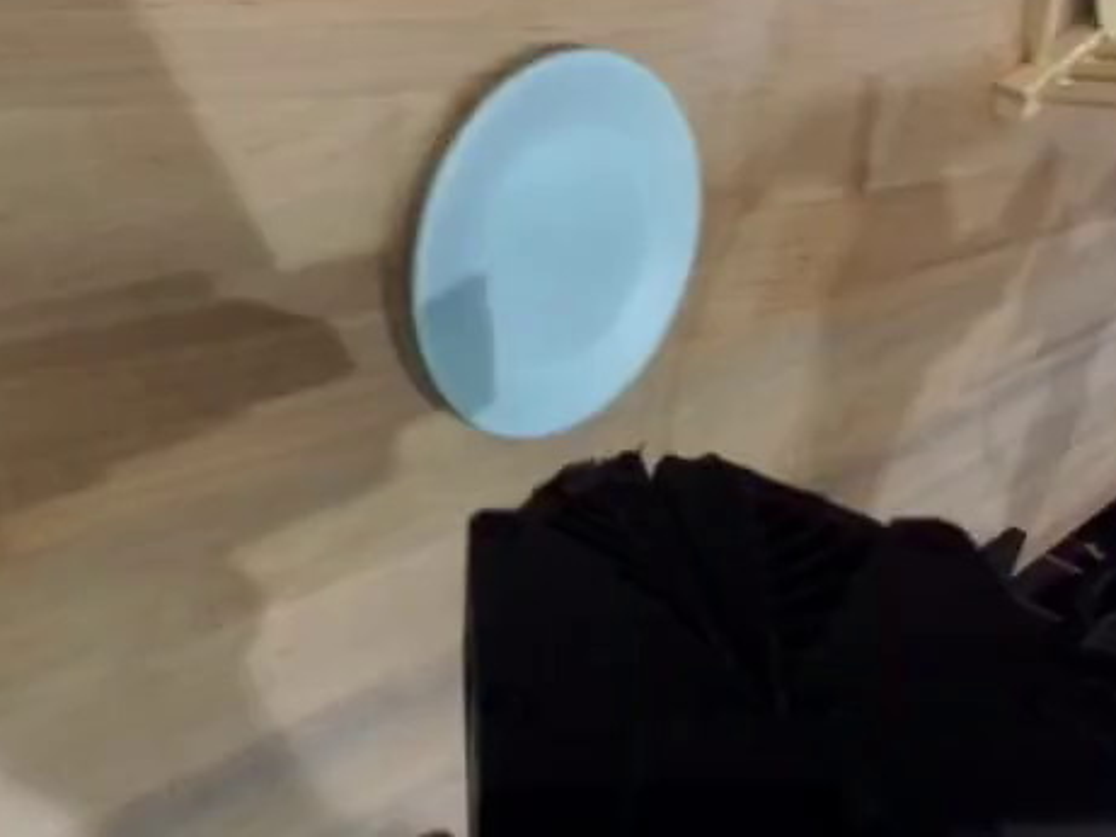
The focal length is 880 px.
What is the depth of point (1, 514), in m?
0.193
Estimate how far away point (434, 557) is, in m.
0.286
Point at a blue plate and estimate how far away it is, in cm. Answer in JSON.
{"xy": [558, 240], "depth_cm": 26.4}
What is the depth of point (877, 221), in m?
0.381
